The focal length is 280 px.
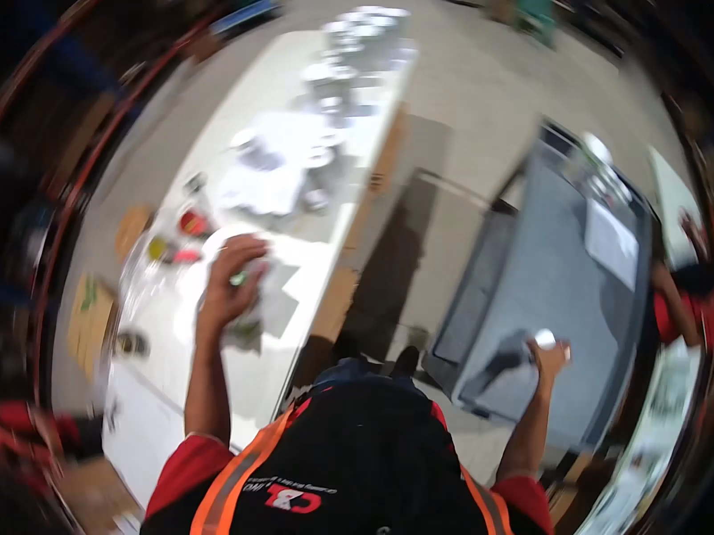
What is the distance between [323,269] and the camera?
0.76 meters

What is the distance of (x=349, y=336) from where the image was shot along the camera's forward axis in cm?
155.6

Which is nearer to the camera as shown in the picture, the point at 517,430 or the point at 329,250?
the point at 517,430

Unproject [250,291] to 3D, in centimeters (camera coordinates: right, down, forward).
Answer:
(-15.0, 3.4, 36.6)

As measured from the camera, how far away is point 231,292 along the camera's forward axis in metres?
0.35

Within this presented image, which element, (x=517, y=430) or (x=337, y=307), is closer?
(x=517, y=430)

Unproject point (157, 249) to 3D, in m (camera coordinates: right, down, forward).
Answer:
(-0.682, -0.063, 0.763)

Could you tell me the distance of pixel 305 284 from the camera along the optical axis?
74.5 centimetres

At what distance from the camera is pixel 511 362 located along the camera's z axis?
0.64 metres

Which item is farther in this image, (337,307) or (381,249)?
(381,249)

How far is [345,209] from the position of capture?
0.78 metres

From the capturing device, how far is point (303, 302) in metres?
0.74

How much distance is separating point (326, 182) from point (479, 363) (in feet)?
2.06

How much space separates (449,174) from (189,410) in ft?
5.26

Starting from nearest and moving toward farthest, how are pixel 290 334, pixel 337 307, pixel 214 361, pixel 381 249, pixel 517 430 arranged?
pixel 214 361, pixel 517 430, pixel 290 334, pixel 337 307, pixel 381 249

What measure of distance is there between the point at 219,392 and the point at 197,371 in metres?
0.05

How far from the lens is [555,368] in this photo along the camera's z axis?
1.608 feet

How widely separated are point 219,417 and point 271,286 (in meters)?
0.44

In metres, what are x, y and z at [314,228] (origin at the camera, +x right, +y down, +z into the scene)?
(-0.120, -0.109, 0.765)

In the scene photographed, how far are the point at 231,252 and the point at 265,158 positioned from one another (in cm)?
36.0

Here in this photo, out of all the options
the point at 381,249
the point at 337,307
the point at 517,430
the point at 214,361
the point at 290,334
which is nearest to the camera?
the point at 214,361

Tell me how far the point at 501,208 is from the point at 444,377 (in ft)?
3.05

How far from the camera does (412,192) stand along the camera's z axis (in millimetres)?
1579
